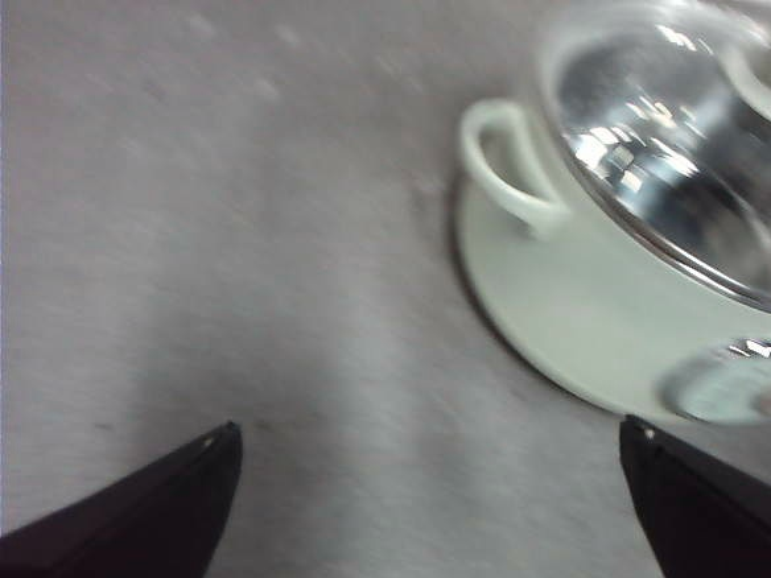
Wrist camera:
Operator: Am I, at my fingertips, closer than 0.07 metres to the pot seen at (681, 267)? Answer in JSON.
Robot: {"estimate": false}
